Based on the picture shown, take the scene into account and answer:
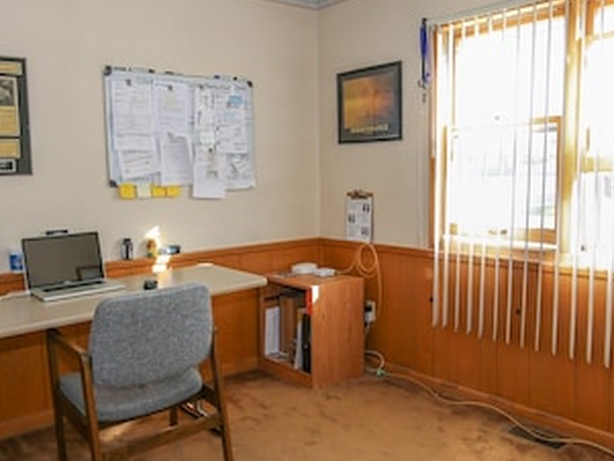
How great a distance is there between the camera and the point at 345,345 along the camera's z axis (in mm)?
3739

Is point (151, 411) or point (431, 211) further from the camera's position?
point (431, 211)

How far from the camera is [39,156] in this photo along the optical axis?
3.09 metres

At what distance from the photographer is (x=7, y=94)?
297cm

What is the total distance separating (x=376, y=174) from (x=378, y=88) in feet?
1.79

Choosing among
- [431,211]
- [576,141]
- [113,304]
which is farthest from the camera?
[431,211]

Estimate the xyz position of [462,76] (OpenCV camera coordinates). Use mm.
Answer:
(864, -857, 3287)

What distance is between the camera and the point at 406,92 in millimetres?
3601

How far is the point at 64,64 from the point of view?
3.15 meters

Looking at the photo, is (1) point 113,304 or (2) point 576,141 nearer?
(1) point 113,304

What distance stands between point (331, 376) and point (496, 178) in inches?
61.4

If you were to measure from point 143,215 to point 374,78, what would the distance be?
1672mm

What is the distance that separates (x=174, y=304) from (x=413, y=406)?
168 cm

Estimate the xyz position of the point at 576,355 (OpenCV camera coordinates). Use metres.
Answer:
(1.32, 0.61, 2.89)

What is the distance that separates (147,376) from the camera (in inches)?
89.7

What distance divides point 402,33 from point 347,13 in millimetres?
543

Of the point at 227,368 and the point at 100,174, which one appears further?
the point at 227,368

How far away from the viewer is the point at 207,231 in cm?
375

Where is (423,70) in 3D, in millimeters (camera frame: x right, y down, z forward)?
(683, -939, 3464)

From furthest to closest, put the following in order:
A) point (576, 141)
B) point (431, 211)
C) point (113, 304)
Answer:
point (431, 211), point (576, 141), point (113, 304)

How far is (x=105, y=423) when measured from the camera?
2250 millimetres

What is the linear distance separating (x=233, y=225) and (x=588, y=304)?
215 centimetres

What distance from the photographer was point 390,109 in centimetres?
370
